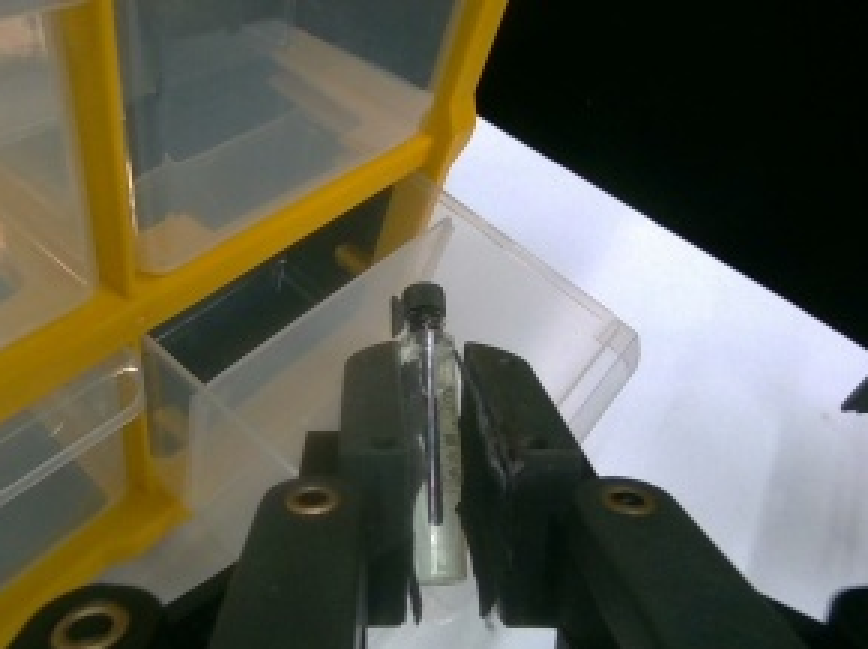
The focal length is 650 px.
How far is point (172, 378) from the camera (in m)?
0.157
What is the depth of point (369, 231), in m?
0.258
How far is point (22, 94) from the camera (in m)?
0.108
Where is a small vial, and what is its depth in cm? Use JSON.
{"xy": [426, 348], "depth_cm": 9.4}
